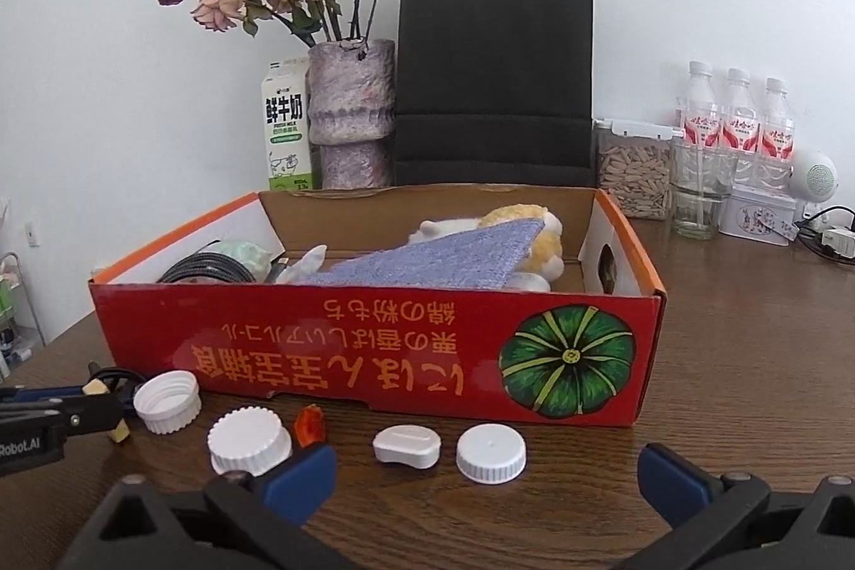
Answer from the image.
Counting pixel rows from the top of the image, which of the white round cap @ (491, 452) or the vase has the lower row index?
the vase
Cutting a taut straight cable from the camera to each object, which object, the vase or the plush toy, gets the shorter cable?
the plush toy
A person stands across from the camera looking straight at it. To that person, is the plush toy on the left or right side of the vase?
left
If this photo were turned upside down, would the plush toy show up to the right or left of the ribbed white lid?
left
